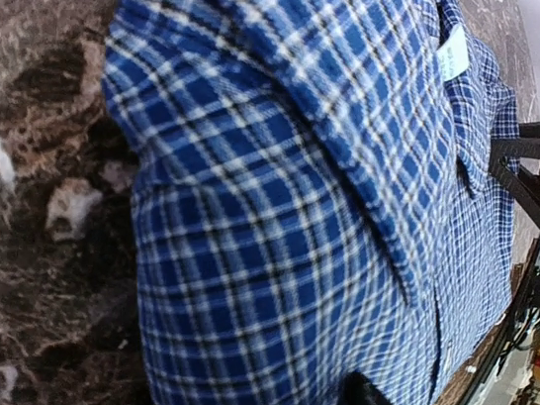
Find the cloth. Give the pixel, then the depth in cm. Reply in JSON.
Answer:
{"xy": [274, 225], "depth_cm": 6.2}

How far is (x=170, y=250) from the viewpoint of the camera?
2.44 inches

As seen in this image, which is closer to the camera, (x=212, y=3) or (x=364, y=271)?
(x=212, y=3)

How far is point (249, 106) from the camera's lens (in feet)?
0.205

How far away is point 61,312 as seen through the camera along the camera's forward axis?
0.074 metres

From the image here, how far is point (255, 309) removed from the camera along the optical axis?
0.200 feet

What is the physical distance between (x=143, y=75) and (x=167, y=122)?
0.012 metres

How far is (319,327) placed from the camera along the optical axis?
0.067 meters

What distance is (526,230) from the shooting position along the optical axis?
37.6 centimetres

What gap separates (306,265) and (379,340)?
0.051 meters

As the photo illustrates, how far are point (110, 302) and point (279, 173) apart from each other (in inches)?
2.28

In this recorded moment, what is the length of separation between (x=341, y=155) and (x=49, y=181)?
6.8 cm

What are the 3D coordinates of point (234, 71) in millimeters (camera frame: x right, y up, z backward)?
(-7, 25, -62)

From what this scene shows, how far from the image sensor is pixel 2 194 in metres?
0.063

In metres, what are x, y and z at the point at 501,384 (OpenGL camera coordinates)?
(0.415, -0.314, -0.443)

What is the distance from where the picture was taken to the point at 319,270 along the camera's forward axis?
0.066m
